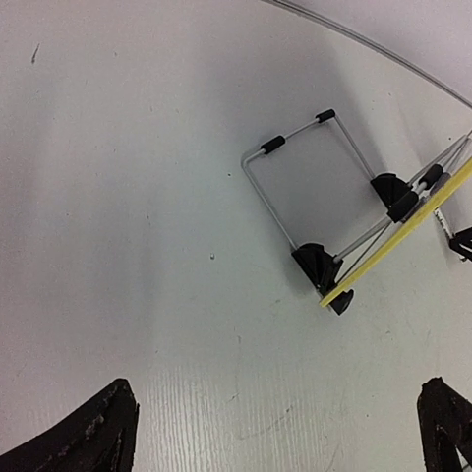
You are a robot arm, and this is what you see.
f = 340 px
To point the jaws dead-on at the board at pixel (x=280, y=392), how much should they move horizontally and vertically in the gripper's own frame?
Left 1 mm, then down 161 mm
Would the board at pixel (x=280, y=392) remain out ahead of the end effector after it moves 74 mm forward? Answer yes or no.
Yes
